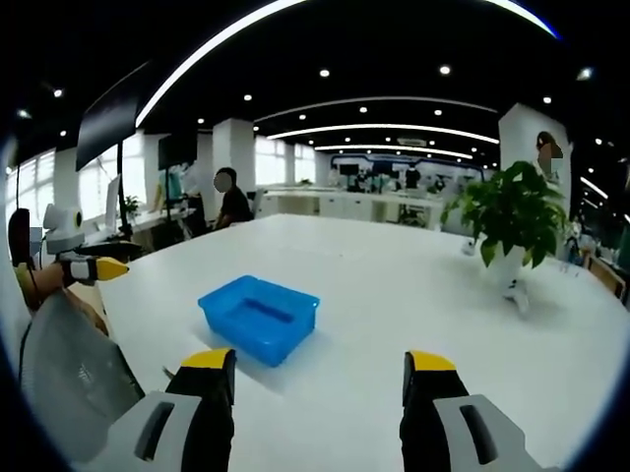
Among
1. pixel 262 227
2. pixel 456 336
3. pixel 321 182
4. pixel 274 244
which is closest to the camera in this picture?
pixel 456 336

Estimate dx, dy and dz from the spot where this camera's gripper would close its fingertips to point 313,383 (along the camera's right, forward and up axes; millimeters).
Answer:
(-9, 97, -99)

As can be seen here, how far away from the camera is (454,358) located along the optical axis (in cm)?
23.4

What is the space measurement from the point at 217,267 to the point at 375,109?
439.7 cm

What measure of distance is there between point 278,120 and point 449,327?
16.348 ft

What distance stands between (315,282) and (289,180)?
5204 millimetres

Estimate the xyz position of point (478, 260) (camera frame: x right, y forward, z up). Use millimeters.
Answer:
(581, 590, -26)

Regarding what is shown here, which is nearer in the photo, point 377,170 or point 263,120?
point 263,120

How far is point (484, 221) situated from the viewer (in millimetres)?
382

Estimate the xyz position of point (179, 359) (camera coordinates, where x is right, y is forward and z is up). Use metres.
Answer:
(-0.204, 0.229, -0.158)

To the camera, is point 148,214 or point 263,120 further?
point 263,120

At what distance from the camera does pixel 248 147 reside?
370.2cm

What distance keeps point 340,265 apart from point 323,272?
2.41 inches

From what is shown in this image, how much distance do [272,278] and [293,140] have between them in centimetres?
561.6

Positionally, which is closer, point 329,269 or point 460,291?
point 460,291

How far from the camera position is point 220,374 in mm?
102

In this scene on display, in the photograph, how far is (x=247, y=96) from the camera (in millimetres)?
2634

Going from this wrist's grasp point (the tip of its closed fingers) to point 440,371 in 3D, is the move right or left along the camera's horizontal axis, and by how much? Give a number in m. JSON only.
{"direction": "right", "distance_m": 0.074}

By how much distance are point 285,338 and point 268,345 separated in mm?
28

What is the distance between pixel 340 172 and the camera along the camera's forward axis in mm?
5279

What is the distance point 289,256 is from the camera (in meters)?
0.64

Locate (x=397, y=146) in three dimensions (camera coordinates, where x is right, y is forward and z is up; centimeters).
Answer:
(198.4, 446.2, 267.1)

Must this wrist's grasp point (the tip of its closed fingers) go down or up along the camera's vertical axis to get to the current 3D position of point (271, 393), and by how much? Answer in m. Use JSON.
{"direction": "down", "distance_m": 0.106}

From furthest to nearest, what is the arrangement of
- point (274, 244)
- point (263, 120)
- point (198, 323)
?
point (263, 120), point (274, 244), point (198, 323)

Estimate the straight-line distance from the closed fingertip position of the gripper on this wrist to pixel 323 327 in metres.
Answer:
0.21

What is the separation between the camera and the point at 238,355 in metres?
0.26

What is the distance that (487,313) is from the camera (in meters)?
0.32
